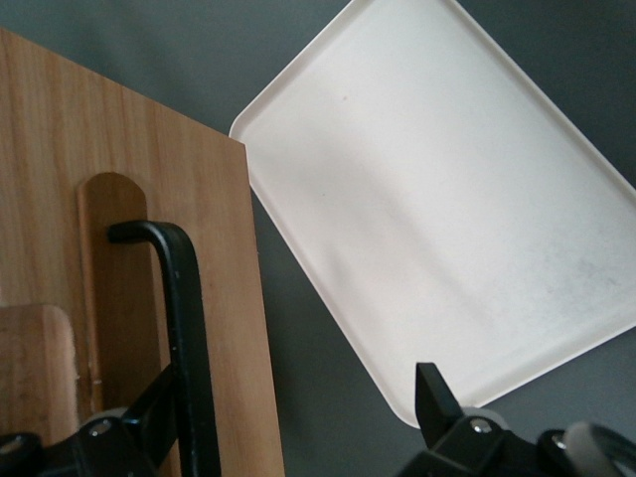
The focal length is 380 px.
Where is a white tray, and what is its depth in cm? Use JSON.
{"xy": [460, 229], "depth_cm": 35.0}
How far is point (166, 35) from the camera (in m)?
0.494
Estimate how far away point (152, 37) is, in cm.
50.4
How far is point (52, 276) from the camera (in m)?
0.129
